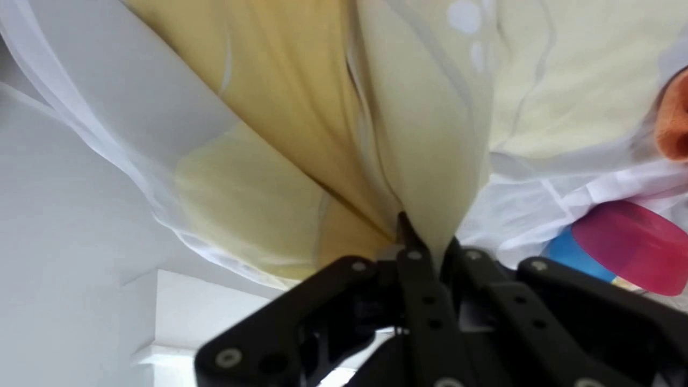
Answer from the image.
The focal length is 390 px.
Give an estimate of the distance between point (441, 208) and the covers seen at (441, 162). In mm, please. 18 mm
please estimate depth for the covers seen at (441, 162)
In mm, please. 152 mm
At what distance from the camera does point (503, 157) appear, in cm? 27.5 cm
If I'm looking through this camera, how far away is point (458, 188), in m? 0.152 m
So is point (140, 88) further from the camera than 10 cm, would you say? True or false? True
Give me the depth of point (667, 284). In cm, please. 36.5 cm
